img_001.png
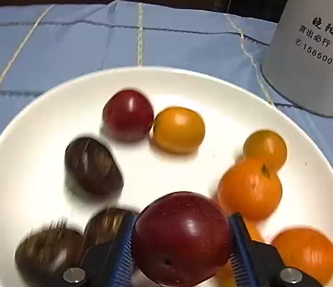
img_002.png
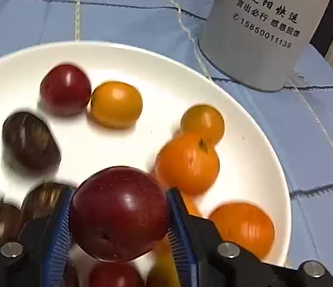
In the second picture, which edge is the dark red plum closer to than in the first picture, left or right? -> left
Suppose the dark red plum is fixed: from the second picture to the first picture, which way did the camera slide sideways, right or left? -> left
